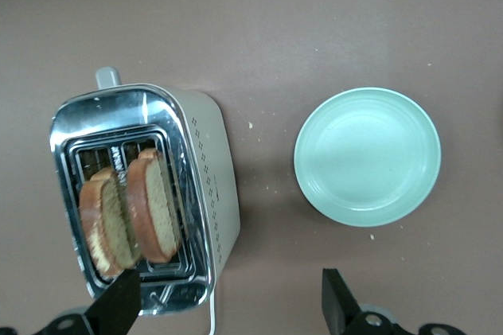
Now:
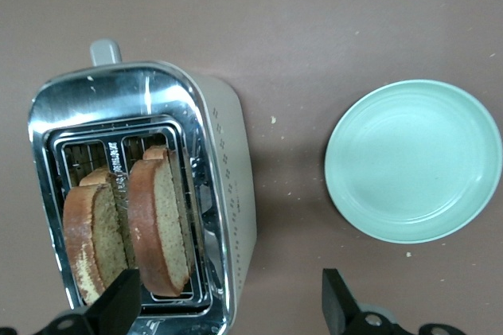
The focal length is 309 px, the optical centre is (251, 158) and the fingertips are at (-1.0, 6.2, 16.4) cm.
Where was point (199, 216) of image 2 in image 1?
[183, 202]
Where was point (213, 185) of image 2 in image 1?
[193, 177]
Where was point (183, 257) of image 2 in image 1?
[172, 234]
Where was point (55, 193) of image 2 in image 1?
[71, 188]
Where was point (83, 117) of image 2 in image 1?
[91, 128]
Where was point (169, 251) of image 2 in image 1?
[159, 226]
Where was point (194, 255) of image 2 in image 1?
[180, 234]
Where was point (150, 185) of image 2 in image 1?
[143, 176]
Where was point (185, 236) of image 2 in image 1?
[173, 218]
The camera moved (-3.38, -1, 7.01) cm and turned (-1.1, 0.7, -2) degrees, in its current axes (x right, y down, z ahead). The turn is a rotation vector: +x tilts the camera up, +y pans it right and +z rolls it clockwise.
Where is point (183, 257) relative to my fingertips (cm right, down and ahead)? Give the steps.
In image 1: (172, 234)
Lens distortion: small
Corrected for the turn = (172, 234) rotated by (1.1, -0.7, 2) degrees = (166, 225)
Disparity in y = 225 - 257 = -32 px
Pixels from centre = 225 - 158 = 67 px
Depth = (focal length * move down - pixels from centre * move ahead) / disparity = (309 * (-1) - 67 * 7.01) / (-32) = (-309 - 469.67) / (-32) = -778.67 / (-32) = 24.3 cm
Right of the camera = (x - centre x) * depth / focal length = (183 - 251) * 24.3 / 309 = -5.3 cm
Down from the camera = (y - centre y) * depth / focal length = (257 - 158) * 24.3 / 309 = 7.8 cm
From the fingertips = (right, down, depth) - fingertips = (-5.3, 7.8, 24.3) - (-1.0, 6.2, 16.4) = (-4.3, 1.6, 7.9) cm
Between the fingers? no
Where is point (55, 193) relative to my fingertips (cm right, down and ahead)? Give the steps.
In image 1: (71, 188)
Lens distortion: small
Corrected for the turn = (71, 188) rotated by (1.1, -0.7, 2) degrees = (65, 176)
Disparity in y = 176 - 193 = -17 px
Pixels from centre = 176 - 158 = 18 px
Depth = (focal length * move down - pixels from centre * move ahead) / disparity = (309 * (-1) - 18 * 7.01) / (-17) = (-309 - 126.18) / (-17) = -435.18 / (-17) = 25.6 cm
Right of the camera ≈ -16.4 cm
Down from the camera ≈ 2.9 cm
From the fingertips = (right, down, depth) - fingertips = (-16.4, 2.9, 25.6) - (-1.0, 6.2, 16.4) = (-15.4, -3.3, 9.2) cm
Between the fingers? no
